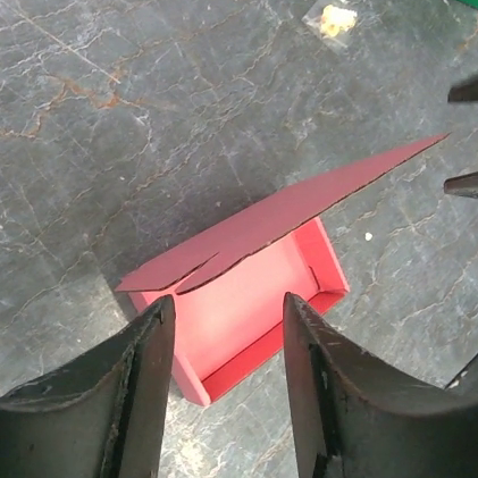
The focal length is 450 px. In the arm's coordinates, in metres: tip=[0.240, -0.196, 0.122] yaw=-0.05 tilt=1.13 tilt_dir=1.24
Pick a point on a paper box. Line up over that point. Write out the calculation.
Paper box: at (231, 342)
Going straight down, the gripper lands at: (127, 318)
Gap right in the picture ≈ 0.065 m
Gap up in the picture ≈ -0.015 m
Picture right, in the arm's axes = (cos(yaw), sin(yaw)) = (cos(-0.05), sin(-0.05)) = (0.999, -0.050)
Picture up, in the arm's axes = (-sin(yaw), cos(yaw)) = (0.050, 0.999)
Move = gap right · picture right + gap up · picture up = 0.065 · (0.999, -0.050) + (-0.015) · (0.050, 0.999) = (0.064, -0.018) m
New position = tip + move = (0.240, -0.196) + (0.064, -0.018) = (0.304, -0.214) m
Length of the move = √(0.064² + (-0.018)²) = 0.066 m
Lined up before moving (within 0.02 m)? 0.066 ≥ 0.02, so no
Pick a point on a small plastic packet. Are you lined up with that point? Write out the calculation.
Small plastic packet: at (329, 18)
Going straight down, the gripper lands at: (127, 318)
Gap right in the picture ≈ 0.149 m
Gap up in the picture ≈ 0.234 m
Picture right, in the arm's axes = (cos(yaw), sin(yaw)) = (cos(-0.05), sin(-0.05)) = (0.999, -0.050)
Picture up, in the arm's axes = (-sin(yaw), cos(yaw)) = (0.050, 0.999)
Move = gap right · picture right + gap up · picture up = 0.149 · (0.999, -0.050) + 0.234 · (0.050, 0.999) = (0.161, 0.226) m
New position = tip + move = (0.240, -0.196) + (0.161, 0.226) = (0.401, 0.030) m
Length of the move = √(0.161² + 0.226²) = 0.277 m
Lined up (within 0.02 m)? 0.277 ≥ 0.02, so no
